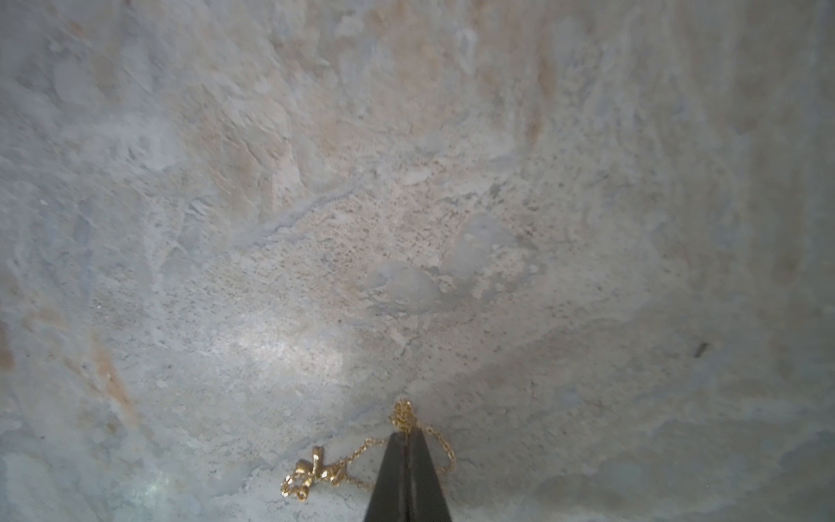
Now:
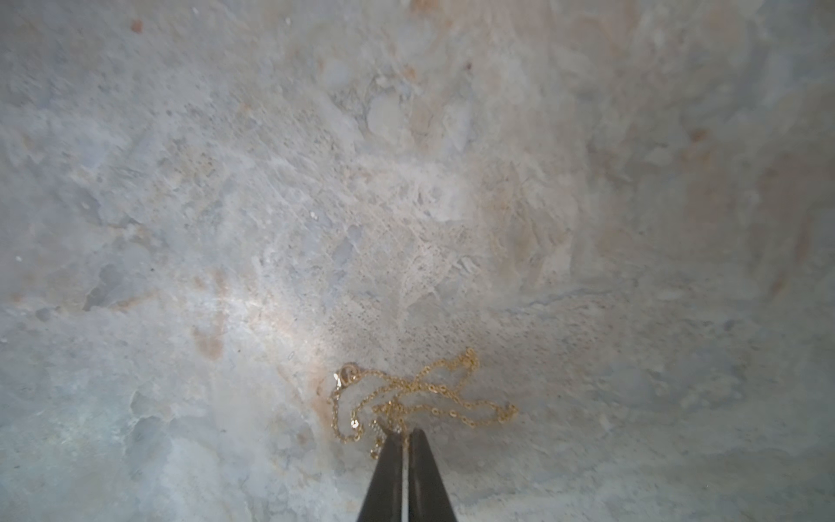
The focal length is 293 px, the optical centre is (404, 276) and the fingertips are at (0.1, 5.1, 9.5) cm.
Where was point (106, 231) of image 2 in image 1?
out of view
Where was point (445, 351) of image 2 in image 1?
[210, 304]
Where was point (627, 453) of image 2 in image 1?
[434, 365]
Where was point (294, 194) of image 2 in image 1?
[20, 187]
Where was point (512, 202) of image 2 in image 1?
[219, 127]
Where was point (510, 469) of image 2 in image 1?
[318, 411]
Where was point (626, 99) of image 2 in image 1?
out of view
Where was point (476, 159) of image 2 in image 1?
[169, 95]
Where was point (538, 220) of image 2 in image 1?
[251, 138]
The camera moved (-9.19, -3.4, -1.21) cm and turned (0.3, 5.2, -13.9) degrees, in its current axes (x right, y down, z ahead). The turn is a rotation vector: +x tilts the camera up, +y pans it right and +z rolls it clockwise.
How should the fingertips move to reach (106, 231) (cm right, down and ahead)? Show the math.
Match in image 1: out of view, so can't triangulate
Depth ≈ 10.3 cm
Right of the camera = (x − centre x) × depth ÷ focal length = (106 − 404) × 10.3 ÷ 293 = -10.5 cm
Down from the camera = (y − centre y) × depth ÷ focal length = (231 − 276) × 10.3 ÷ 293 = -1.6 cm
From the fingertips = (right, down, depth) − fingertips = (-10.5, -1.6, 10.3) − (0.1, 5.1, 9.5) = (-10.6, -6.7, 0.8) cm
If I closed now, would that point be between the fingertips? no
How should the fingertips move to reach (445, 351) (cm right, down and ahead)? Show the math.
Match in image 1: (210, 304)
Lens distortion: small
Corrected for the turn = (210, 304) rotated by (-0.3, -5.2, 13.9) degrees = (168, 253)
Shift in x = 168 − 445 = -277 px
Pixels from centre = 168 − 404 = -236 px
Depth = (focal length × move right − pixels from centre × move ahead) ÷ shift = (293 × (-9.19) − (-236) × (-1.21)) ÷ (-277) = (-2692.67 − 285.56) ÷ (-277) = -2978.23 ÷ (-277) = 10.8 cm
Right of the camera ≈ 1.5 cm
Down from the camera ≈ 2.6 cm
From the fingertips = (right, down, depth) − fingertips = (1.5, 2.6, 10.8) − (0.1, 5.1, 9.5) = (1.4, -2.5, 1.3) cm
If I closed now, would that point be between the fingertips? no
